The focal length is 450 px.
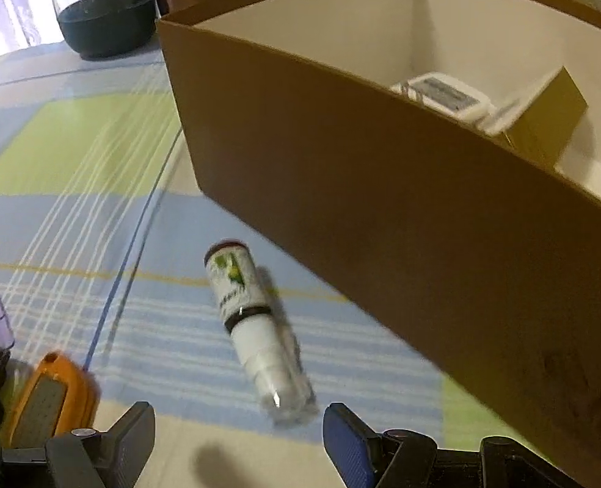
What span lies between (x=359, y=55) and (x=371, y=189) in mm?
209

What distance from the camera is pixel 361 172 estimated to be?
163 mm

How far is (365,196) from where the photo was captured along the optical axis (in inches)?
6.70

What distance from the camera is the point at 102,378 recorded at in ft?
0.651

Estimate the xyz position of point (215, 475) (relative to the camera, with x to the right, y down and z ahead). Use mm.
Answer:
(-33, 94, 167)

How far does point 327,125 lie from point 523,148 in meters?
0.115

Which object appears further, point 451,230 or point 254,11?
point 254,11

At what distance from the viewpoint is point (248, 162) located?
0.221 metres

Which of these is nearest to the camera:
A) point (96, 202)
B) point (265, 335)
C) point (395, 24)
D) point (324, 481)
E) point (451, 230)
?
point (451, 230)

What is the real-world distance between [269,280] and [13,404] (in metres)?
0.150

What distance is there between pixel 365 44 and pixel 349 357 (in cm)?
24.2

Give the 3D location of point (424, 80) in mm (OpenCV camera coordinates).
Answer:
(93, -121, 314)

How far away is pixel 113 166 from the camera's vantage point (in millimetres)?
318

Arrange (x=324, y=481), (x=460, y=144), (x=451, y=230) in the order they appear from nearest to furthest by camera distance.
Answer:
(x=460, y=144) → (x=451, y=230) → (x=324, y=481)

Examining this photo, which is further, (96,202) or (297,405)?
(96,202)

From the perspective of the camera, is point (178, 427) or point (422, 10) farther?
point (422, 10)

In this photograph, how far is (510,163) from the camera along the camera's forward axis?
0.371 ft

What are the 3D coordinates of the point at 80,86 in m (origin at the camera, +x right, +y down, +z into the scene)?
(-0.226, -0.176, 0.427)

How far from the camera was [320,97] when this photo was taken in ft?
0.508

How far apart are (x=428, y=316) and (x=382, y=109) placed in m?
0.088

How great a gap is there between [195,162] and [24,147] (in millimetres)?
206

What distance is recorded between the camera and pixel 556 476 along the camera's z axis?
0.070 meters

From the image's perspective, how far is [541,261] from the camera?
121 millimetres
